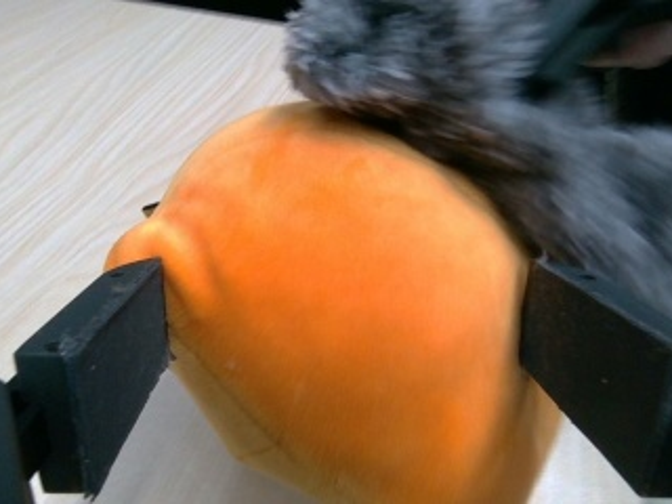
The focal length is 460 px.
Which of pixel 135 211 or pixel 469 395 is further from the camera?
pixel 135 211

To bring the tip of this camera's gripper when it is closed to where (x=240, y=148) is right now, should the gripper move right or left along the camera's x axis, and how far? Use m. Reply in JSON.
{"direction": "left", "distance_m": 0.022}

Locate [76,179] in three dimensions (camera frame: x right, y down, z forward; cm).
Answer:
(-15.4, -4.3, 25.8)

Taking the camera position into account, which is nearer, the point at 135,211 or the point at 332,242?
the point at 332,242

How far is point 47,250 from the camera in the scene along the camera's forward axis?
0.219 metres

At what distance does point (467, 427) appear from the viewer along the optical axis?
8.7 centimetres

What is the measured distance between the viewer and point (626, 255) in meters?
0.101

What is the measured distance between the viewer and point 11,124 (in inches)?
11.52

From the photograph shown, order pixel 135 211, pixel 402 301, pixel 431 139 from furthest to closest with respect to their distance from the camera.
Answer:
1. pixel 135 211
2. pixel 431 139
3. pixel 402 301

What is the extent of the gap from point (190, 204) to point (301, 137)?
0.028 meters

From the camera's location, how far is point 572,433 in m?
0.178

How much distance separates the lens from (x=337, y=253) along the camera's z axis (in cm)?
8.7

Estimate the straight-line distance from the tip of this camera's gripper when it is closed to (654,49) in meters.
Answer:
0.099

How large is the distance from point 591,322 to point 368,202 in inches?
1.69

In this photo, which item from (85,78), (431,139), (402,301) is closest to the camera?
(402,301)

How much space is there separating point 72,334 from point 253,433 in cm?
6.0

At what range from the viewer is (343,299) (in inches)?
3.39

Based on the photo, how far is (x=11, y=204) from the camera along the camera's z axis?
0.788ft

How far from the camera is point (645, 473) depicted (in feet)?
0.233

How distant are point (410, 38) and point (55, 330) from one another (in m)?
0.089

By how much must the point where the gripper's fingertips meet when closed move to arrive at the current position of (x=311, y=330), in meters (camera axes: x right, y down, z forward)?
(-0.006, 0.008, -0.027)

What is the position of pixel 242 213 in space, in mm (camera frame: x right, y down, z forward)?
(-19, -8, 90)

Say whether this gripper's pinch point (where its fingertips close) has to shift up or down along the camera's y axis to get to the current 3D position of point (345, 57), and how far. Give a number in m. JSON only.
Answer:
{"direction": "up", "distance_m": 0.049}

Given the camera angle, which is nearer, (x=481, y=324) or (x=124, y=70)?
(x=481, y=324)

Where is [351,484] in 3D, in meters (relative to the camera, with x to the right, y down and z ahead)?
(0.003, 0.051, 0.100)

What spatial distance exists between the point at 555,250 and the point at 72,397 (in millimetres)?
86

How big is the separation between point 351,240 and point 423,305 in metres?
0.018
